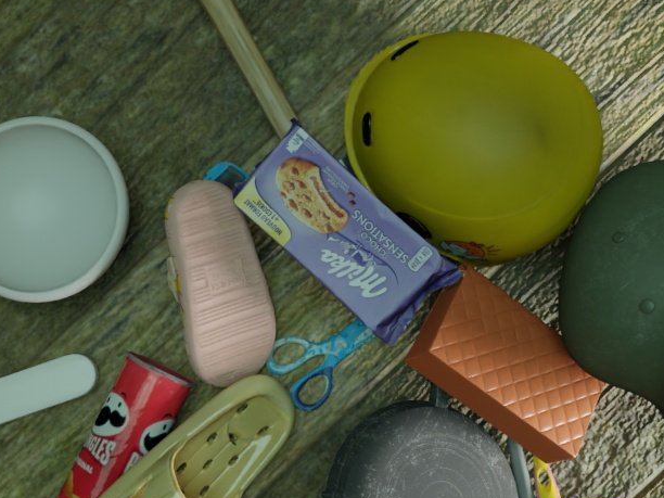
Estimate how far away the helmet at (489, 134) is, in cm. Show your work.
Opposite edges: (345, 147), (602, 147)
Actual size across the view ≈ 22.9 cm
Size in pixels = 602 - 345 = 257 px
Focal length ≈ 1000 px
Depth = focal length · actual size / size in pixels = 1000 · 22.9 / 257 = 89.1 cm
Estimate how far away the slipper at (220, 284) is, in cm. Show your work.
Opposite edges: (197, 180), (242, 379)
Actual size across the view ≈ 19.5 cm
Size in pixels = √((242 - 197)² + (379 - 180)²) = 204 px
Depth = focal length · actual size / size in pixels = 1000 · 19.5 / 204 = 95.6 cm
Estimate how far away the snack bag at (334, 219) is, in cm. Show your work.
Opposite edges: (260, 161), (421, 304)
Actual size across the view ≈ 19.5 cm
Size in pixels = √((421 - 260)² + (304 - 161)²) = 215 px
Depth = focal length · actual size / size in pixels = 1000 · 19.5 / 215 = 90.7 cm
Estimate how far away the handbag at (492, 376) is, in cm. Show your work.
Opposite edges: (428, 311), (587, 429)
Actual size across the view ≈ 18.2 cm
Size in pixels = √((587 - 428)² + (429 - 311)²) = 198 px
Depth = focal length · actual size / size in pixels = 1000 · 18.2 / 198 = 91.9 cm
